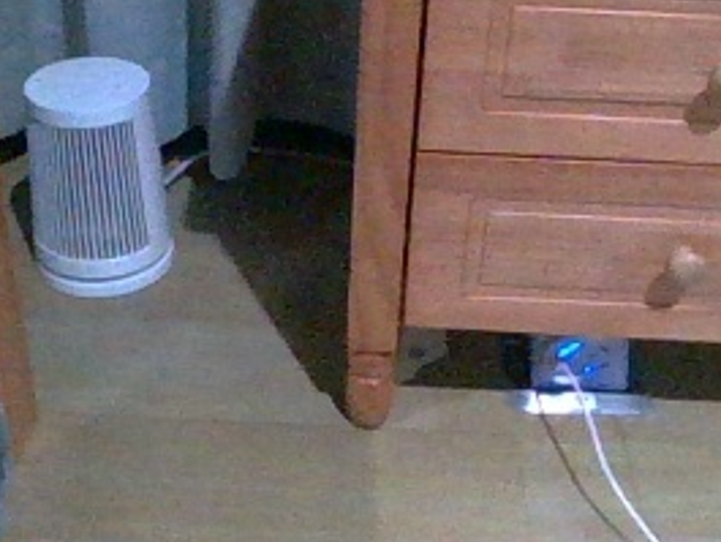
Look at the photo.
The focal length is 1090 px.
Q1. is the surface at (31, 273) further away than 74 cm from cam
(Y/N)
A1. Y

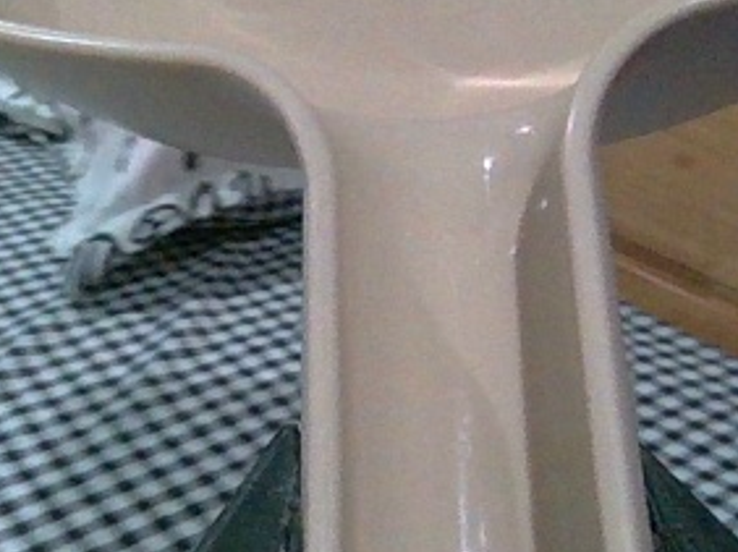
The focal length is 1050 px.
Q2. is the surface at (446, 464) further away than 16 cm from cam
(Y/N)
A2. N

